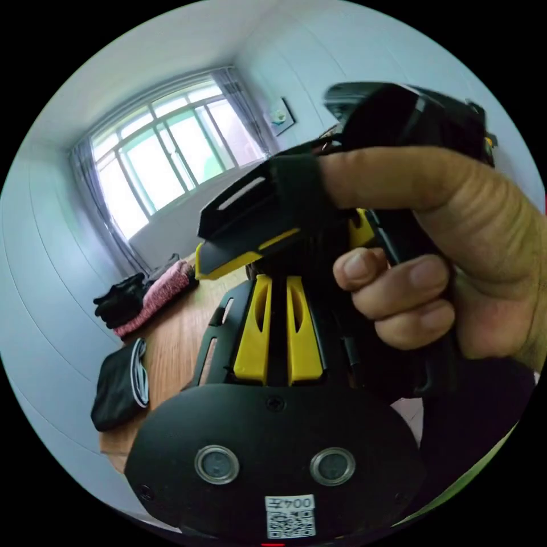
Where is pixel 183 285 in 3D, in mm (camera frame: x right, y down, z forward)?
(-514, 40, 822)

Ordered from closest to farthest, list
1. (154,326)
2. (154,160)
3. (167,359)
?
1. (167,359)
2. (154,326)
3. (154,160)

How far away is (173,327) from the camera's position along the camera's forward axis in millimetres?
649

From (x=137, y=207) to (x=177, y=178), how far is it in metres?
0.804

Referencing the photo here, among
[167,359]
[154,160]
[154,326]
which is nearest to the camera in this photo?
[167,359]

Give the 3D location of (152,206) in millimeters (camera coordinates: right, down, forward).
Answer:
(-1940, -1140, 1977)

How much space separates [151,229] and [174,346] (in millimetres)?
2368

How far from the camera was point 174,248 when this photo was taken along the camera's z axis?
2265 millimetres

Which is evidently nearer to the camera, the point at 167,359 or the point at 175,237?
the point at 167,359

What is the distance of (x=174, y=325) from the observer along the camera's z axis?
0.661 m

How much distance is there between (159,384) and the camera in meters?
0.398

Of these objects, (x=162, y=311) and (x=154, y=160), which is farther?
(x=154, y=160)

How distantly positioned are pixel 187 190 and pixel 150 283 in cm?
187.2

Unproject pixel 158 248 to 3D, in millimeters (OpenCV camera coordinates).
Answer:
(-1862, -478, 2151)

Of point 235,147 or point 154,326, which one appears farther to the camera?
point 235,147

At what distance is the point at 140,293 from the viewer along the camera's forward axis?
0.808 meters

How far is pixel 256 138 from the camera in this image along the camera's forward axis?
7.032 feet

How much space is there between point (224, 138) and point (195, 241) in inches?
74.23

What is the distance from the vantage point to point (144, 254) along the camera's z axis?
2079 mm

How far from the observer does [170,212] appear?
2.085 metres

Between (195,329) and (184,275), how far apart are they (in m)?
0.426

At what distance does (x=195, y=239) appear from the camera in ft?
7.662

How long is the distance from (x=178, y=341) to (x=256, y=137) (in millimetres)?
3119
